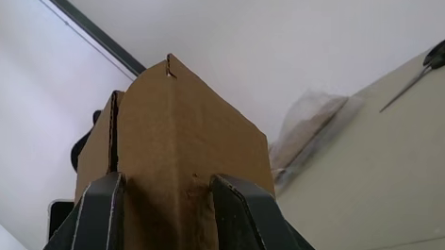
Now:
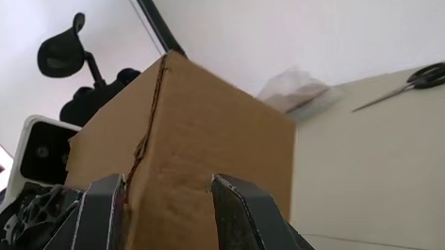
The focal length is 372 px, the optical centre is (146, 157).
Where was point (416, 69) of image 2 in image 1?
[428, 51]
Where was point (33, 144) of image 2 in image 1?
[55, 222]
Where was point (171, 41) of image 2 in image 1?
hidden
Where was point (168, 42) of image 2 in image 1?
hidden
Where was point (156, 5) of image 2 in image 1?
hidden
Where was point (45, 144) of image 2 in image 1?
hidden
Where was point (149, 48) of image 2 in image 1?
hidden
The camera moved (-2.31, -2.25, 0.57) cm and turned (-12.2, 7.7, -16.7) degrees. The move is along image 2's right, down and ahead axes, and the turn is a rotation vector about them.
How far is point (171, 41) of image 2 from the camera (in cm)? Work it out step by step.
Same point in image 1: hidden, so can't triangulate
Depth: about 117.9 cm
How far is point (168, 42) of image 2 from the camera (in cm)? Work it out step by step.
Same point in image 1: hidden, so can't triangulate
Depth: about 117.2 cm
